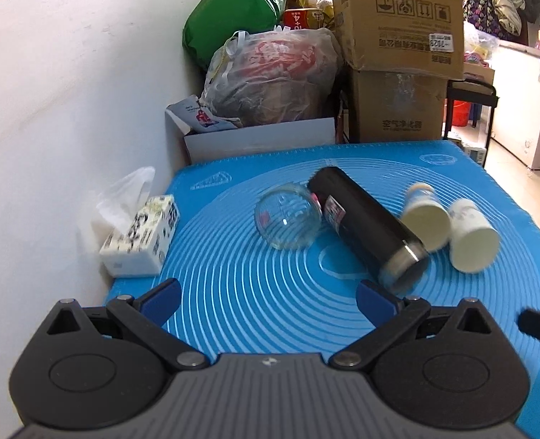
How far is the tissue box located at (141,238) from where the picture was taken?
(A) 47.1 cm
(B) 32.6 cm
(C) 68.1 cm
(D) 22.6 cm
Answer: B
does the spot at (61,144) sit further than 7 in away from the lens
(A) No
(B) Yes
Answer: B
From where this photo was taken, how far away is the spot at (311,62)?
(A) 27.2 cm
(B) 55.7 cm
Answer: B
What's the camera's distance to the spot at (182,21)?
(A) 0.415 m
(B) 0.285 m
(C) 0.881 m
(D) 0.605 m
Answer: D
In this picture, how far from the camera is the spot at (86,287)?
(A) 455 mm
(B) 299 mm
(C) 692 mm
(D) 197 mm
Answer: B
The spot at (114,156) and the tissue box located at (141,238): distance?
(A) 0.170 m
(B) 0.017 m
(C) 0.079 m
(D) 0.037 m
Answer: A
